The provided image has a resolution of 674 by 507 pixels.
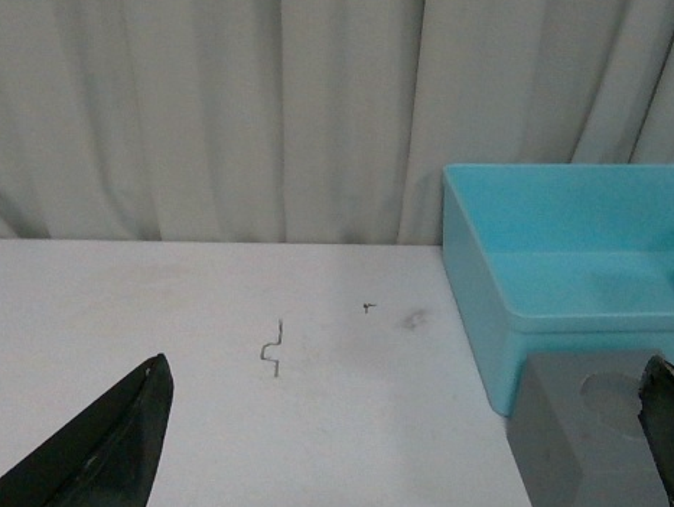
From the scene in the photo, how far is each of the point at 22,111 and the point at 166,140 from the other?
130 millimetres

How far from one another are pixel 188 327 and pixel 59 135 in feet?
0.721

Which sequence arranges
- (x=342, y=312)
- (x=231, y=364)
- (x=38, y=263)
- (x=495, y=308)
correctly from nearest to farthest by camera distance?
(x=495, y=308)
(x=231, y=364)
(x=342, y=312)
(x=38, y=263)

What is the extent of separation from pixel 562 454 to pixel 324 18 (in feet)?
1.207

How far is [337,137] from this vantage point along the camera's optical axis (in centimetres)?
54.4

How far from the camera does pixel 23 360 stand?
477mm

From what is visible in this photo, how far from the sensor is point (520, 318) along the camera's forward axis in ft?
1.194

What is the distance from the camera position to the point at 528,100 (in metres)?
0.517

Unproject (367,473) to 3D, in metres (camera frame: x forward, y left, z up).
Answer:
(0.386, -0.020, -0.146)

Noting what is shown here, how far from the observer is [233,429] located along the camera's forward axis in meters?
0.416

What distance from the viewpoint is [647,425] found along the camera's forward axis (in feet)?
0.320

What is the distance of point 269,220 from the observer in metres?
0.610

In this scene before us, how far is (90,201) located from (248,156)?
176 millimetres

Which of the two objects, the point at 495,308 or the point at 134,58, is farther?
the point at 134,58

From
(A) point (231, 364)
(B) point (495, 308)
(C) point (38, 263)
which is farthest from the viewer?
(C) point (38, 263)

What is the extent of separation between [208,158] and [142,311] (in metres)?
0.157

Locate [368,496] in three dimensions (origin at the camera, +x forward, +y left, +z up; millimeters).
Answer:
(371, -20, -155)

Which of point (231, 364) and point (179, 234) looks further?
point (179, 234)

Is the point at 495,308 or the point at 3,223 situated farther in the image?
the point at 3,223

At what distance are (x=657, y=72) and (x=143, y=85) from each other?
468 mm

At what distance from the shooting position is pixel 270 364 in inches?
18.55

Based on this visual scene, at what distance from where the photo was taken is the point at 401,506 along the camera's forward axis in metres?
0.365

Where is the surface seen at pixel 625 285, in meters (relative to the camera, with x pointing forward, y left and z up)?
(0.564, -0.285, -0.031)
